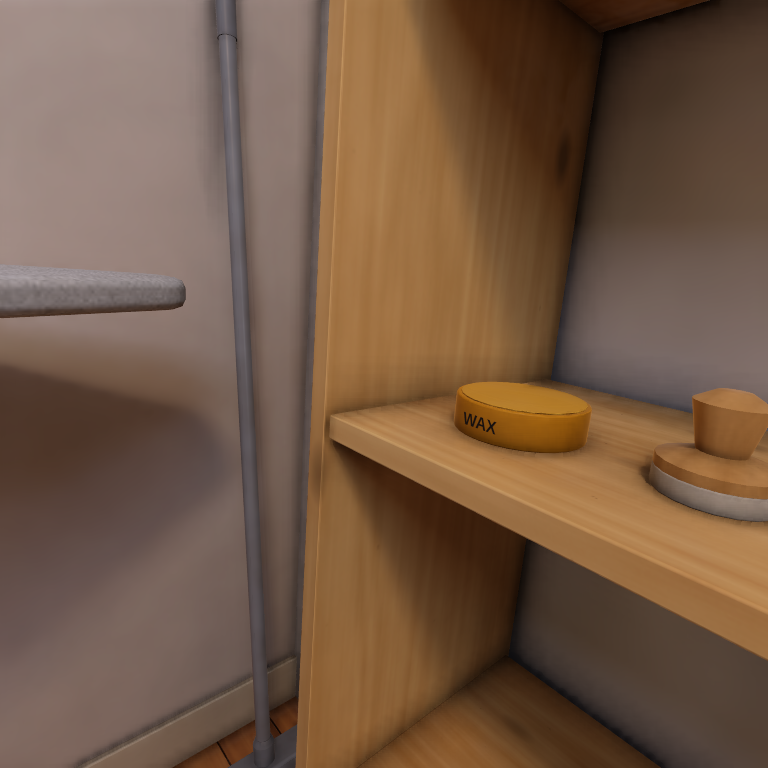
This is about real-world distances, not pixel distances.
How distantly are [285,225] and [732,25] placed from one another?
2.027ft

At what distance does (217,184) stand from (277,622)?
0.820 metres

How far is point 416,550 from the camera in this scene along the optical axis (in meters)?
0.456

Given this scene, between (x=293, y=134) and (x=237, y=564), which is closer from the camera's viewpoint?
(x=293, y=134)

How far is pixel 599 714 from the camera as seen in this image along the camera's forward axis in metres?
0.545

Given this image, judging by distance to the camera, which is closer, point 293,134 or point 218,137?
point 218,137

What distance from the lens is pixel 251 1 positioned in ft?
2.366

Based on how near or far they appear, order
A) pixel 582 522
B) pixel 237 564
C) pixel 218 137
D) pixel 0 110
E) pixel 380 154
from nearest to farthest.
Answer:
1. pixel 582 522
2. pixel 380 154
3. pixel 0 110
4. pixel 218 137
5. pixel 237 564

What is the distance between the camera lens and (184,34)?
67.4 cm

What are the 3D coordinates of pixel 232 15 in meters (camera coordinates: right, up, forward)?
(-0.205, 0.499, 0.679)

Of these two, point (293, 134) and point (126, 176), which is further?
point (293, 134)

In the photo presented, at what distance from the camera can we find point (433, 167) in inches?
14.53

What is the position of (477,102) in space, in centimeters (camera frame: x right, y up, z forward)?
(7.2, 21.6, 38.4)

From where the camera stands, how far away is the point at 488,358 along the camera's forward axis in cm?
46.5

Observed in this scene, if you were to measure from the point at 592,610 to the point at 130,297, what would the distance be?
55.5cm

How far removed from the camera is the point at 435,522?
0.466 meters

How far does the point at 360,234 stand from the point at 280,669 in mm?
988

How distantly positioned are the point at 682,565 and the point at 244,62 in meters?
0.827

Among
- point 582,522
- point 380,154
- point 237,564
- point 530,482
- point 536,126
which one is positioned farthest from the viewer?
point 237,564

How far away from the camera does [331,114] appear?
12.41 inches

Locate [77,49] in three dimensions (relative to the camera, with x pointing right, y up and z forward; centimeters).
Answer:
(-36.9, 40.2, 60.3)

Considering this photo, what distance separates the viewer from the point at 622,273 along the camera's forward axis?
0.484 metres

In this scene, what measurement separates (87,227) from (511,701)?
2.519ft
